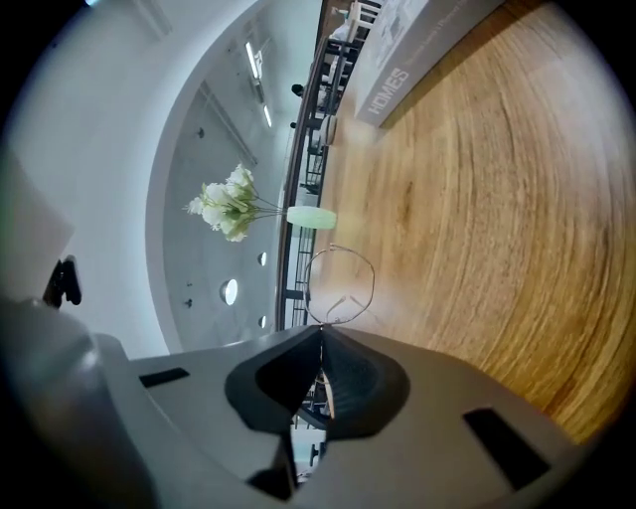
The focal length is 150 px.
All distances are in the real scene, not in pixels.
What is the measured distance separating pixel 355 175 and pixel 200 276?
4.631m

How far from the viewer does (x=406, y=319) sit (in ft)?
0.341

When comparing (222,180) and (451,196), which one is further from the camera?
(222,180)

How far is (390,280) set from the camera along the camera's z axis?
0.445ft

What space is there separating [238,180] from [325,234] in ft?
1.089

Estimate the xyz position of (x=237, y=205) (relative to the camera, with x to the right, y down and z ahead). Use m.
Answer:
(-0.167, -0.101, 0.274)

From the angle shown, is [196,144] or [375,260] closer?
[375,260]

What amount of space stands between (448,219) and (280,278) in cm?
105.0

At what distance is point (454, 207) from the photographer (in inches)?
2.81

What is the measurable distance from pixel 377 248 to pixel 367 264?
0.030 metres

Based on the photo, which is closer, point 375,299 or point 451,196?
point 451,196

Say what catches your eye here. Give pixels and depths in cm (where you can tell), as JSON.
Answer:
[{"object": "book", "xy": [418, 50]}, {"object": "pale green vase", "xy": [310, 217], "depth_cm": 36.7}, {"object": "glasses", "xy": [340, 282]}]

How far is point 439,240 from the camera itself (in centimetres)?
8.3

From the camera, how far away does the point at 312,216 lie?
0.366 metres

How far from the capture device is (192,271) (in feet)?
10.228

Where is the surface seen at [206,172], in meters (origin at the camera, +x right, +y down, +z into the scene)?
(-2.890, -2.108, 3.014)

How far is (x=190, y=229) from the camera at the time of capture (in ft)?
9.577

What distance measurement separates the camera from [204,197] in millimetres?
216
